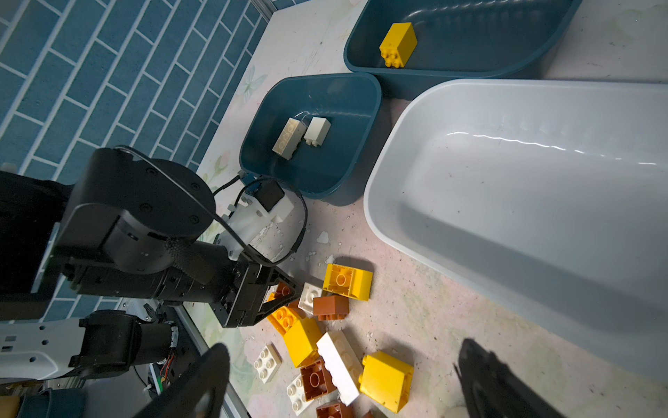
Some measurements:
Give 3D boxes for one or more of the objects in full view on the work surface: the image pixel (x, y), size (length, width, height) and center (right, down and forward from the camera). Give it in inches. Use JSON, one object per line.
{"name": "brown toy brick", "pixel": [317, 380], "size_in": [1.5, 1.2, 1.0], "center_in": [-0.6, 7.1, 10.4]}

